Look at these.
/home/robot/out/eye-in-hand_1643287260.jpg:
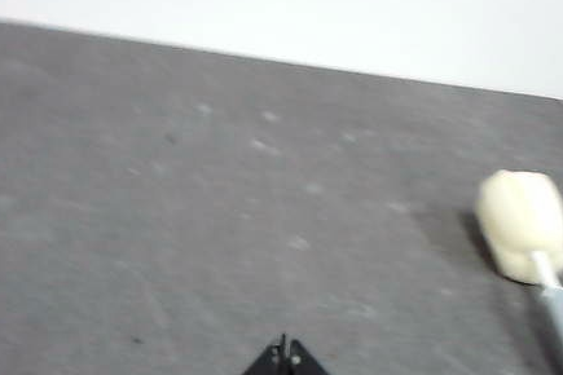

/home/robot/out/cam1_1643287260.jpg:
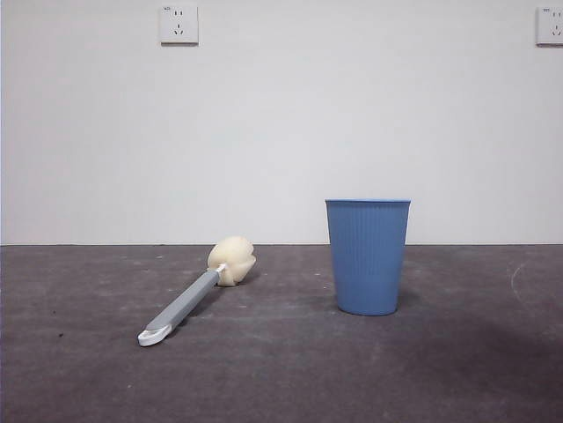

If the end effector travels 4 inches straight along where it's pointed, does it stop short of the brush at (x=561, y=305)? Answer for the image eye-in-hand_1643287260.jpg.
yes
